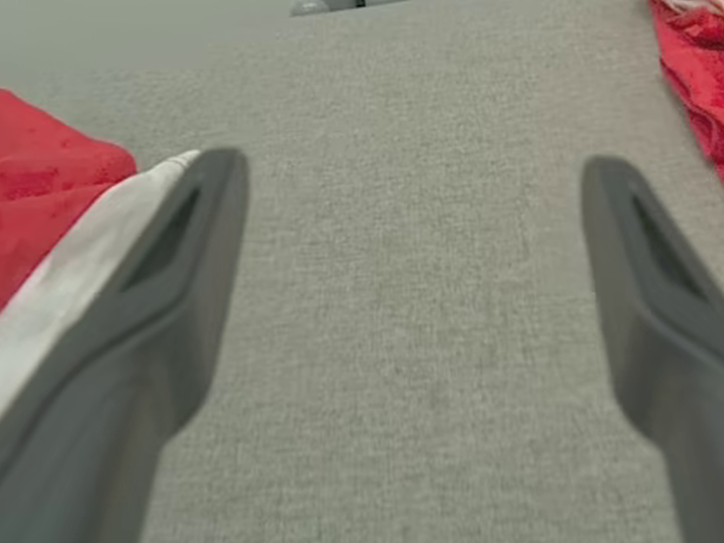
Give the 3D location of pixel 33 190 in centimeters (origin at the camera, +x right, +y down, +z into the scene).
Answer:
(-10.3, -2.6, 27.6)

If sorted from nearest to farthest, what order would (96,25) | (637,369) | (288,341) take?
1. (637,369)
2. (288,341)
3. (96,25)

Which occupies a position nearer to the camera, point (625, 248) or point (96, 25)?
point (625, 248)

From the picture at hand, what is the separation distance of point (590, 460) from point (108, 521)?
16.9 cm

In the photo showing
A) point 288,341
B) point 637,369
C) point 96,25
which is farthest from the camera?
point 96,25

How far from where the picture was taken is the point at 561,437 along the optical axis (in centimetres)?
22.6

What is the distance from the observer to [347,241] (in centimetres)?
29.3

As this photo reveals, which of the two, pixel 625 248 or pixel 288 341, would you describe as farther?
pixel 288 341

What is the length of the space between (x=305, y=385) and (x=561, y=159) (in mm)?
122

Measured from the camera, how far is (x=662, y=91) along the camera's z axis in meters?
0.32

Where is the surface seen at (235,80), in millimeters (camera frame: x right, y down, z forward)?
(-61, -92, 407)

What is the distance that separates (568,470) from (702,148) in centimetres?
12.9

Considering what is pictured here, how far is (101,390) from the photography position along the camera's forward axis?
77 mm

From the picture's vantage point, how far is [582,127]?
313 millimetres

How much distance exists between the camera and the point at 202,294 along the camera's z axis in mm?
90

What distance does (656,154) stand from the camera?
0.961 ft

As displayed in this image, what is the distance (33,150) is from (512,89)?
0.601 ft

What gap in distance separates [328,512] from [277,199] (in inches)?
5.03

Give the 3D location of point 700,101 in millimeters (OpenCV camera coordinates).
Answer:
(117, -58, 284)

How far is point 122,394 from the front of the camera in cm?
7.8

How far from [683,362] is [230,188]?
0.172ft

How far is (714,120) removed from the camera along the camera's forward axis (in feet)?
0.90
